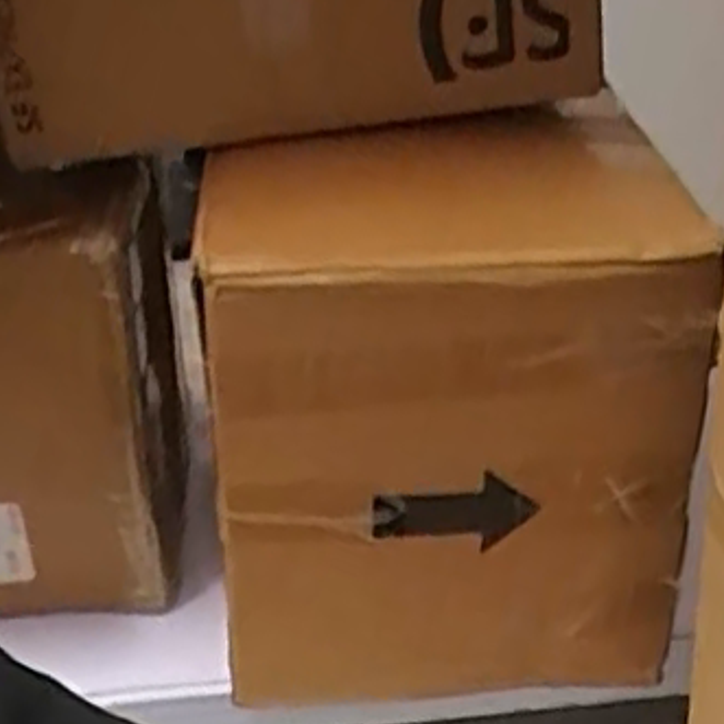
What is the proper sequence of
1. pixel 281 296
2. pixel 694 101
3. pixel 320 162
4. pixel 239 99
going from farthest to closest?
1. pixel 694 101
2. pixel 239 99
3. pixel 320 162
4. pixel 281 296

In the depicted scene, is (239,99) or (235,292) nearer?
(235,292)

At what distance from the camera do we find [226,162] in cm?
81.3

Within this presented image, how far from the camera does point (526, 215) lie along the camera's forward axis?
715mm

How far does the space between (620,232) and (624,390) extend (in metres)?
0.096

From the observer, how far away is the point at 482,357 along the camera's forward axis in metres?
0.726

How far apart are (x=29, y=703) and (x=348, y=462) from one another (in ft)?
1.511

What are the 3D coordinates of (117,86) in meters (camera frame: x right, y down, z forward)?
(-0.186, -0.211, 0.981)

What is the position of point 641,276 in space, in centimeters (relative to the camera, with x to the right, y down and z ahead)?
(16.0, -4.9, 71.0)

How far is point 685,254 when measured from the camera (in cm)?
71.2

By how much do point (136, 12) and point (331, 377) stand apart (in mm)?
371

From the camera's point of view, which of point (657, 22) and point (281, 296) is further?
point (657, 22)

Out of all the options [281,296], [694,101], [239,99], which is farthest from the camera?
[694,101]

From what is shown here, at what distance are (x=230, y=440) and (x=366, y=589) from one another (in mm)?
166

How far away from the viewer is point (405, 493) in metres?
0.769

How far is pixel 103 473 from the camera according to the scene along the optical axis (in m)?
0.880

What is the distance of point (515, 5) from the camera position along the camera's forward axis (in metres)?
0.798

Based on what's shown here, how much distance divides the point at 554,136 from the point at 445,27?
0.332 feet

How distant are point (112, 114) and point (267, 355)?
36.4 centimetres

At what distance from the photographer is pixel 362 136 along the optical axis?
32.20 inches

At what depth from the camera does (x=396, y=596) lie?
834 mm

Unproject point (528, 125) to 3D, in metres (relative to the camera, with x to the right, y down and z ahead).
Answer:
(0.111, -0.158, 0.835)

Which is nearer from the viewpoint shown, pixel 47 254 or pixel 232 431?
pixel 232 431
